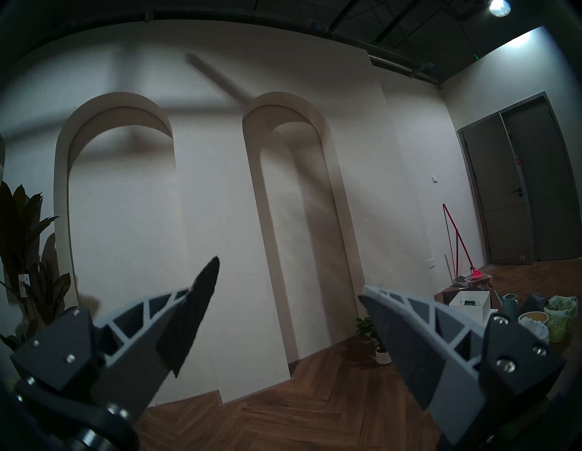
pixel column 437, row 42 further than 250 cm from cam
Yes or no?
Yes.
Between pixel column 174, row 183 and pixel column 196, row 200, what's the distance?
Roughly 31 cm.
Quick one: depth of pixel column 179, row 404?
Roughly 129 cm.
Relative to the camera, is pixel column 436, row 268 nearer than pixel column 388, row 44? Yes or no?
Yes.
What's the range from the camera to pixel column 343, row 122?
Roughly 202 cm.
